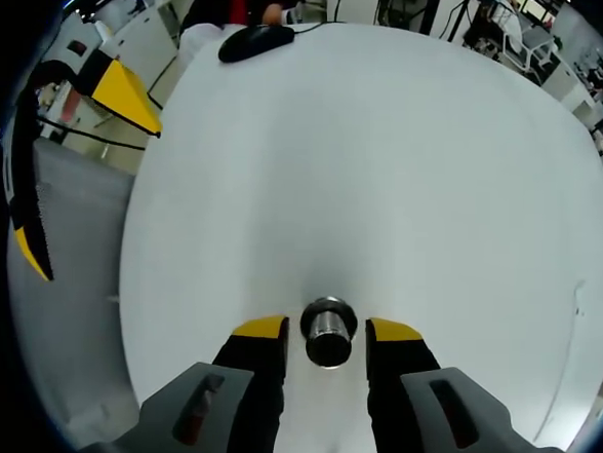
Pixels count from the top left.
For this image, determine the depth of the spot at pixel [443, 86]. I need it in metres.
roughly 0.184 m
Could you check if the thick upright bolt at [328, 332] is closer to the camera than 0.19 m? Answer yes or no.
yes
